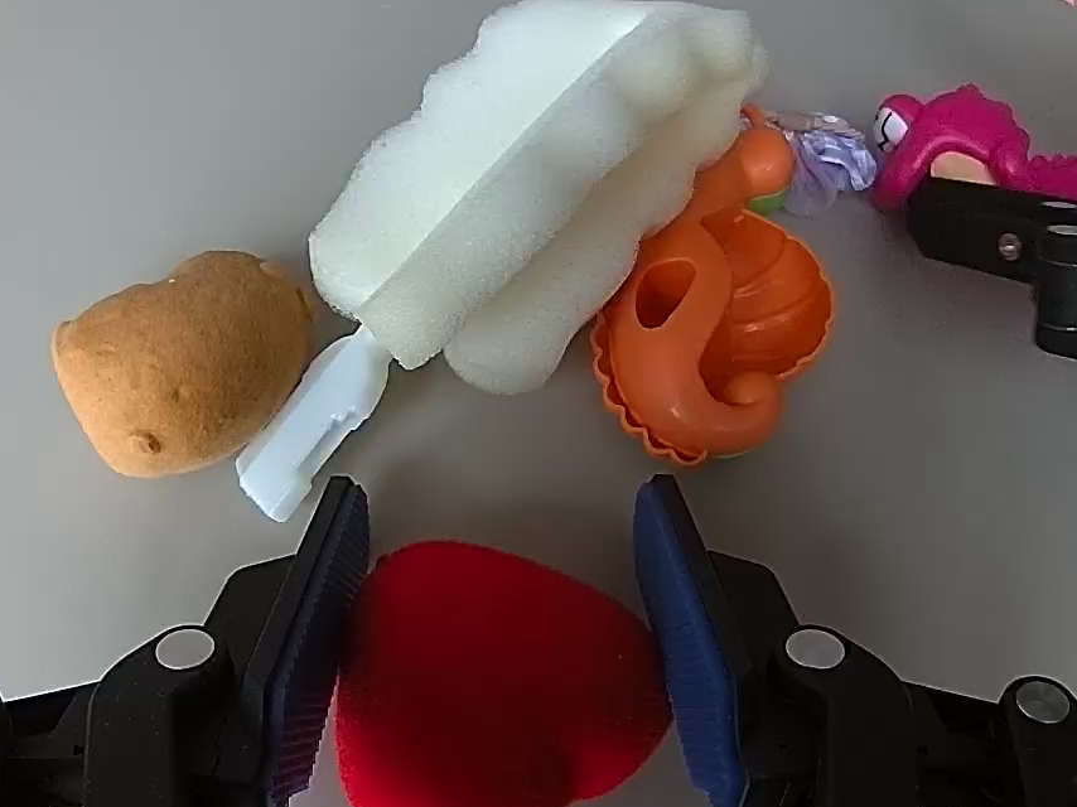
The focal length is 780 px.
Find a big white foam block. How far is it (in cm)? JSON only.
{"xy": [527, 193], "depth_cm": 10.9}
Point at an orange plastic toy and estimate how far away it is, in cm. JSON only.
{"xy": [704, 332], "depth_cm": 12.8}
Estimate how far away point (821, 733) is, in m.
0.063
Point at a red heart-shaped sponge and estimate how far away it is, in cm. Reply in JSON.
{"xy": [489, 723], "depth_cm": 8.7}
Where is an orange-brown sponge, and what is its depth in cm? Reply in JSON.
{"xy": [180, 357], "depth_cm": 11.1}
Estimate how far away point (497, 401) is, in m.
0.144
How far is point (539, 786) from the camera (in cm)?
8.4
